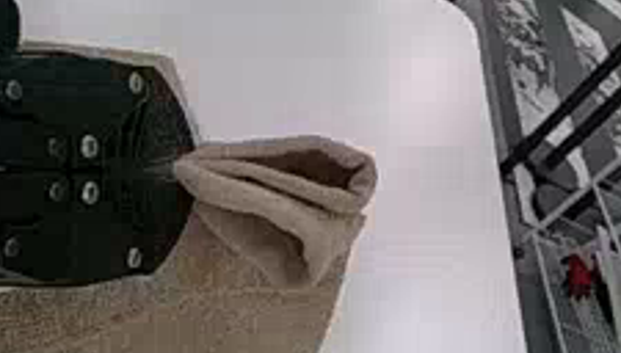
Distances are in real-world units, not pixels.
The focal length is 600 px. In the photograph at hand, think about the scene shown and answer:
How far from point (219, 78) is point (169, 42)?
0.155 ft

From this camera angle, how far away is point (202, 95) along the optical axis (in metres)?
0.47

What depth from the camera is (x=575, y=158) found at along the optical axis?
2.63 metres

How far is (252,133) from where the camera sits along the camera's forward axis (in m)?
0.47

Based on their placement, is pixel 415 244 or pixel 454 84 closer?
pixel 415 244

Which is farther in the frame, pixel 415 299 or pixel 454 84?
pixel 454 84

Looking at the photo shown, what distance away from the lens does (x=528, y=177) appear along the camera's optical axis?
2.29 m

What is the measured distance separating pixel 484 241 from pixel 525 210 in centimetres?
173.3

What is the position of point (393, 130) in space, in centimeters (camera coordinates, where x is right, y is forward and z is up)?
(7.9, 55.9, 4.3)

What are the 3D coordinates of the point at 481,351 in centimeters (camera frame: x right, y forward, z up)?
(12.5, 42.7, -12.8)

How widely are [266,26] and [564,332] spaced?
1.54 meters

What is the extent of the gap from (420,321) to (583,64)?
3.73 m

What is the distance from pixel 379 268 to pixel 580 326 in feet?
5.17

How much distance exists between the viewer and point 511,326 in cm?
45.8

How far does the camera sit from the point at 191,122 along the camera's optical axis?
0.45 m

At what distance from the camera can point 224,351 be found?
30.7cm

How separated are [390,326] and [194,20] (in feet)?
1.00

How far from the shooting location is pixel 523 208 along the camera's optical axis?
2.13 m

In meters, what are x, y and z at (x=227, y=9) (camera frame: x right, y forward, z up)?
(-0.073, 0.559, 0.152)

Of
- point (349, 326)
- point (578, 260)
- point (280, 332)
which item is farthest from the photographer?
point (578, 260)

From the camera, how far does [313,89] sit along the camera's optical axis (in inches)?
21.33

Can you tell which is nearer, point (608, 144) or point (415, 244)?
point (415, 244)

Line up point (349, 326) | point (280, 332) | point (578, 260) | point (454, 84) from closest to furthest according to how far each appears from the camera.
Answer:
point (280, 332), point (349, 326), point (454, 84), point (578, 260)
